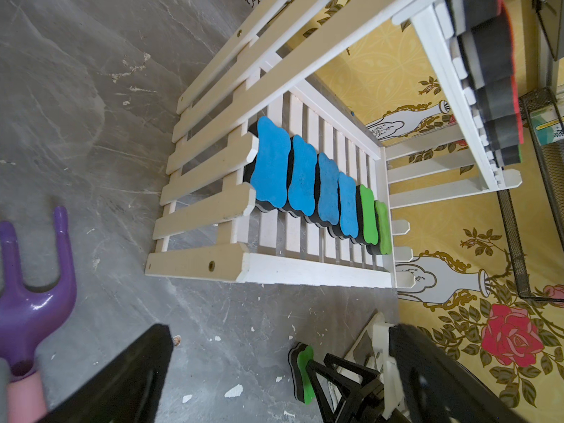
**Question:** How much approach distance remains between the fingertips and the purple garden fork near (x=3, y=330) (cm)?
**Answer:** 5.4 centimeters

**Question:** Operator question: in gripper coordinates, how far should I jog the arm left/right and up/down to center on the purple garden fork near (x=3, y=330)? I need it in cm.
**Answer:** left: 20.2 centimeters, then down: 6.9 centimeters

